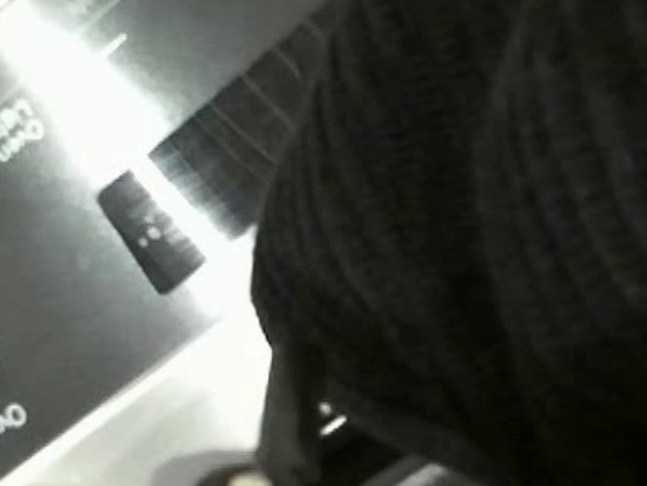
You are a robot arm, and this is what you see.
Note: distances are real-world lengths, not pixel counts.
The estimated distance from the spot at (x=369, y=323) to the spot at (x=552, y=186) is 3.3 centimetres.
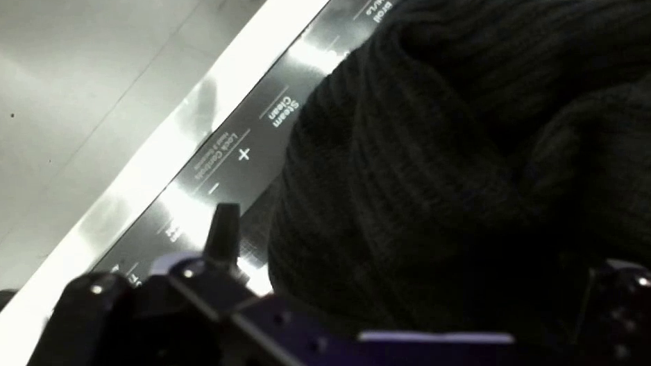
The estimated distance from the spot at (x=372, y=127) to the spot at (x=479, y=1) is 4.4 centimetres.
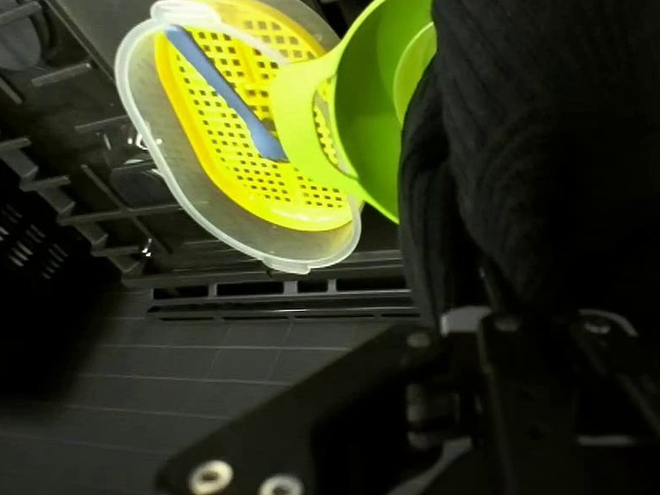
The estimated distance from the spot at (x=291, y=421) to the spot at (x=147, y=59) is 43.4 centimetres.
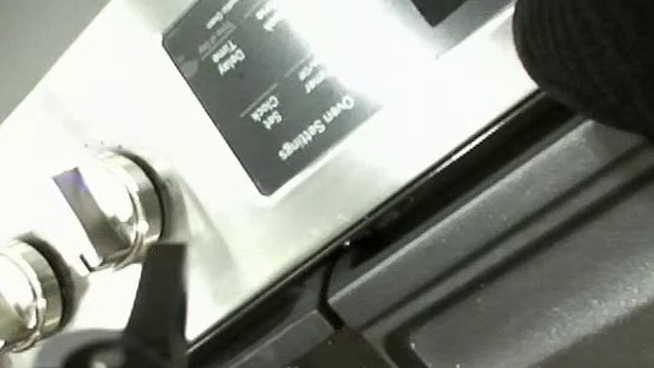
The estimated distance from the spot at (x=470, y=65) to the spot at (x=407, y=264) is 7.0 centimetres.
